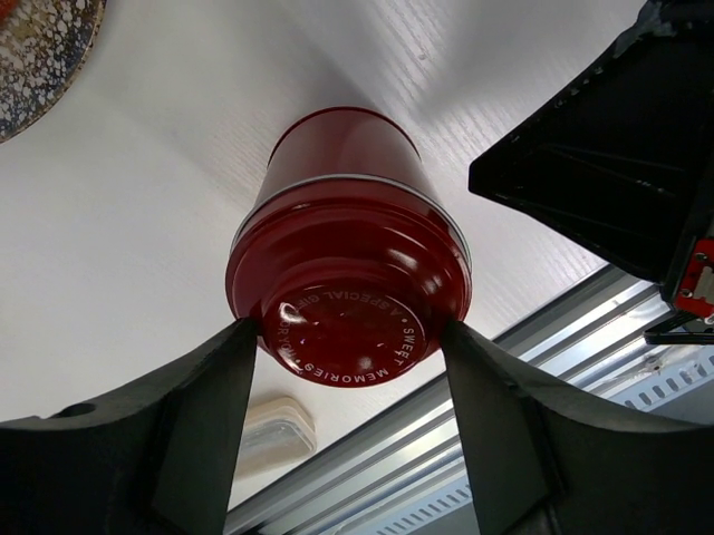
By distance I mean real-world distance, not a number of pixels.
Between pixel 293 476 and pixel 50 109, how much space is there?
33.0cm

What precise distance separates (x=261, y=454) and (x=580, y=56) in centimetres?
32.8

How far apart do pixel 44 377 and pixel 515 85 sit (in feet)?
1.173

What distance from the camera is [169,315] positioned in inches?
11.09

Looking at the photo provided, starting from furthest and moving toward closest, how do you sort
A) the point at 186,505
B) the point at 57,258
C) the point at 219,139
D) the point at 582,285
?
the point at 582,285 > the point at 57,258 > the point at 219,139 > the point at 186,505

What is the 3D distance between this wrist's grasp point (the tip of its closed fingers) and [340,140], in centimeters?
7.5

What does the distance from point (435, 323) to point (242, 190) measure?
0.143m

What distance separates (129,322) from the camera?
0.283m

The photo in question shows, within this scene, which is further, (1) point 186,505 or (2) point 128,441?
(1) point 186,505

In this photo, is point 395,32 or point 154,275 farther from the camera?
point 154,275

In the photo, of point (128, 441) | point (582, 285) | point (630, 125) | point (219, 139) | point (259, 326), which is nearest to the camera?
point (128, 441)

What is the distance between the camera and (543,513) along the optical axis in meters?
0.073

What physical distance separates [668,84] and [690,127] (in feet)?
0.039

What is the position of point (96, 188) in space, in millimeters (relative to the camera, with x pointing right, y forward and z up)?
(-142, 234, 45)

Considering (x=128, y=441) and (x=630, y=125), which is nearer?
(x=128, y=441)

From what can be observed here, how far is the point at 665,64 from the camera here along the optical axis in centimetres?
10.5

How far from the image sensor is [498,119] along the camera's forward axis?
0.733ft

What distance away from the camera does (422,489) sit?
1.288ft

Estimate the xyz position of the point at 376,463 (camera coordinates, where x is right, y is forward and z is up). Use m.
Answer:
(0.015, 0.371, -0.164)

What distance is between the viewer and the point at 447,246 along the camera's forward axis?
0.441 ft

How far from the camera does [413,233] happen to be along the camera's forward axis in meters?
0.129

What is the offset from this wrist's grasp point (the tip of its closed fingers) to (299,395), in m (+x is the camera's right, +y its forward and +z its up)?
(-0.042, 0.175, -0.073)

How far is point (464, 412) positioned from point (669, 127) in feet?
0.300

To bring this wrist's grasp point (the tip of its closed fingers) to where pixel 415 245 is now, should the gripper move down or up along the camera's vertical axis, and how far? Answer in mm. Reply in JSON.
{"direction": "up", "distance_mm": 27}

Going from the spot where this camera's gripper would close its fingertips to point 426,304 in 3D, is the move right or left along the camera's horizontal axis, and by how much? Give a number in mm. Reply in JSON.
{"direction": "right", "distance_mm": 23}

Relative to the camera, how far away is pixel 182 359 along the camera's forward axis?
101 mm

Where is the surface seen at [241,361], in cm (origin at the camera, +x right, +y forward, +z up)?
(-3.3, 12.3, -2.6)
